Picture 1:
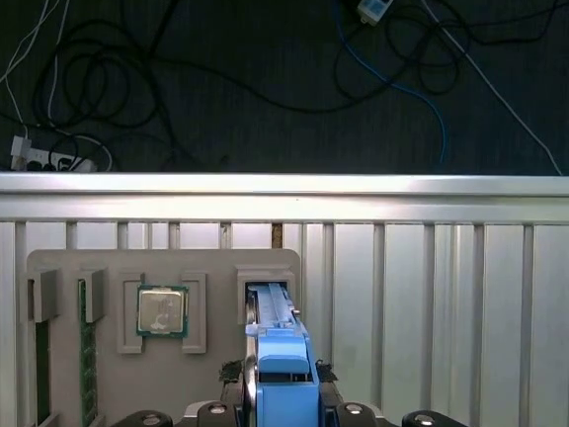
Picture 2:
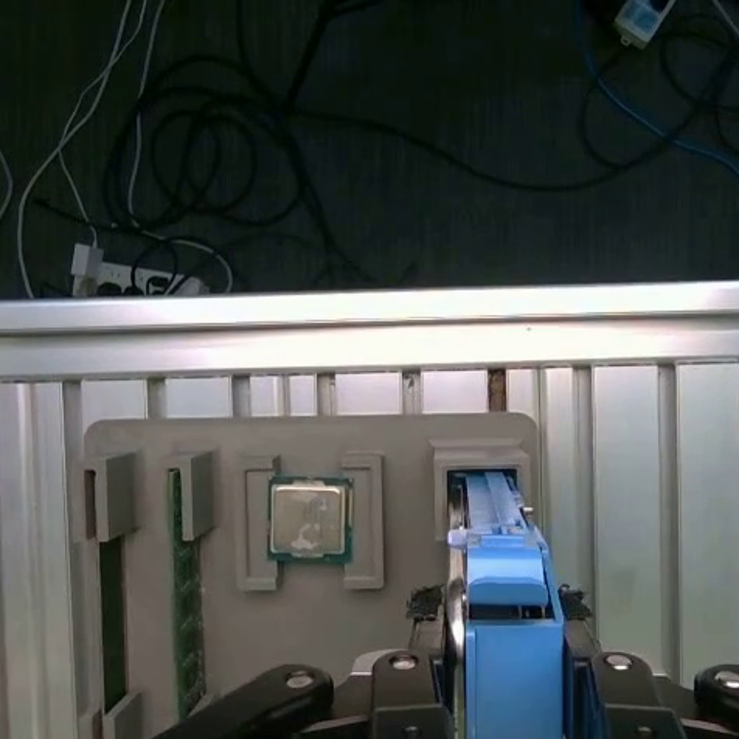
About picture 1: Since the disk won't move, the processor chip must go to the right in the image to meet it.
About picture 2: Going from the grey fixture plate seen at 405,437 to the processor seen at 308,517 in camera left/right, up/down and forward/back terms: 4.1 centimetres to the left, 3.4 centimetres down and 1.2 centimetres back.
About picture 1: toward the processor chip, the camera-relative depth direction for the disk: farther
